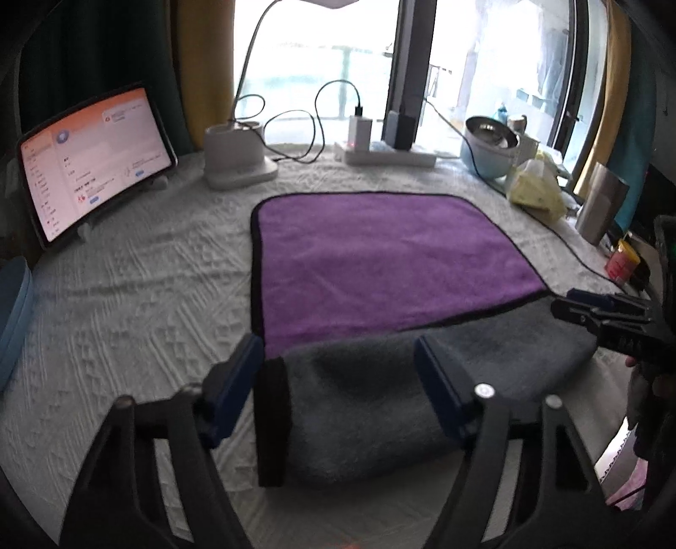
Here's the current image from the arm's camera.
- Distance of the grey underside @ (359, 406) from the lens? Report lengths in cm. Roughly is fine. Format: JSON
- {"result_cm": 12}
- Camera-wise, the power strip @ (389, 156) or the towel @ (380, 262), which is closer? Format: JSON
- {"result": "towel"}
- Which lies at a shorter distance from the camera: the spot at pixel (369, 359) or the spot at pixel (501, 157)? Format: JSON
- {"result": "spot at pixel (369, 359)"}
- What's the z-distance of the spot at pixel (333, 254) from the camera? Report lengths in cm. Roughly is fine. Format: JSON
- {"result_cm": 22}
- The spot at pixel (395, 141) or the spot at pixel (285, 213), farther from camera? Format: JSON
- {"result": "spot at pixel (395, 141)"}
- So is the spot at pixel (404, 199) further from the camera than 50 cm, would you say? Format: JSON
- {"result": false}
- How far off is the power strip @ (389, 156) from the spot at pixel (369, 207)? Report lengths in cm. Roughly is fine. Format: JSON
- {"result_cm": 18}
